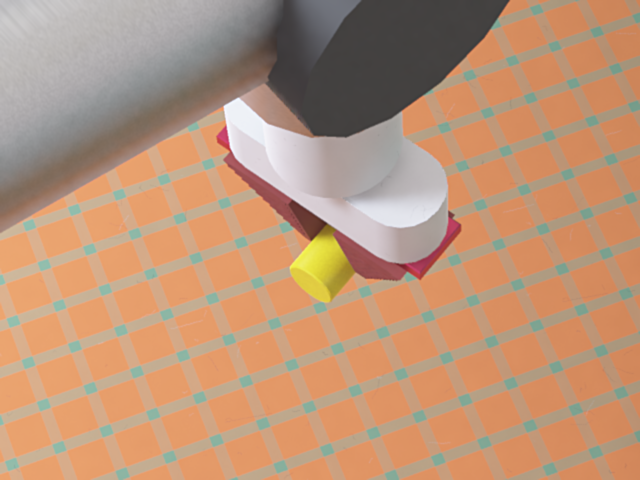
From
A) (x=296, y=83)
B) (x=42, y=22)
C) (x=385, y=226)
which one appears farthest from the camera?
(x=385, y=226)

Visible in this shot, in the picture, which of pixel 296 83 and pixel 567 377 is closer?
pixel 296 83

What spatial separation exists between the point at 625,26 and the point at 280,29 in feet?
1.639

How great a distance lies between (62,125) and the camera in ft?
2.193

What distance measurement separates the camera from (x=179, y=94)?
2.272 feet

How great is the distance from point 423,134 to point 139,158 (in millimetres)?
128

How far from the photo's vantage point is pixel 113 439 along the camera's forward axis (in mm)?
1090

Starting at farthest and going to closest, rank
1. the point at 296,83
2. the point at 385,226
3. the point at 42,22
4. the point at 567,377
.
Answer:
the point at 567,377, the point at 385,226, the point at 296,83, the point at 42,22

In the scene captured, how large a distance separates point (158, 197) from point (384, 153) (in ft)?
1.044

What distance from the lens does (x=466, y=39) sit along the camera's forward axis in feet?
2.486

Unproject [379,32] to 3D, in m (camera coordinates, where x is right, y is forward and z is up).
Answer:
(0.017, 0.713, 0.058)

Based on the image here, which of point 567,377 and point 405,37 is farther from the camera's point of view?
point 567,377

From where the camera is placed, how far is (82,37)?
67.1 cm

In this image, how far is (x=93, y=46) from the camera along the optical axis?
2.203 ft

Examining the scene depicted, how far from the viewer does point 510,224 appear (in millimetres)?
1135

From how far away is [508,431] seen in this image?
1.090 metres

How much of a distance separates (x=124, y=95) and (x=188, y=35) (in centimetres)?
2.5

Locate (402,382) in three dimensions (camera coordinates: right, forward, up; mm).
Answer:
(35, 1101, -61)

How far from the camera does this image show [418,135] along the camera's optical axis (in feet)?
3.791

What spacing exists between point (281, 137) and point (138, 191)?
326 millimetres

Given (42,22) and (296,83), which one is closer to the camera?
(42,22)

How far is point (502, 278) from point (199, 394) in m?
0.143

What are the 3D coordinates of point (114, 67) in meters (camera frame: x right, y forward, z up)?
(-0.054, 0.675, 0.045)
